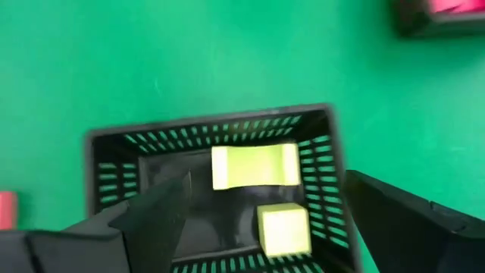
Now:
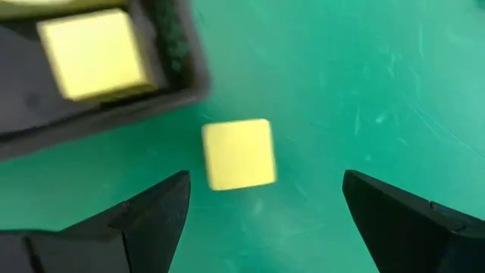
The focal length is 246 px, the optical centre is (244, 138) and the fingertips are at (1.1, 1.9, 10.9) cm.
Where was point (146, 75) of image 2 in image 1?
[310, 247]
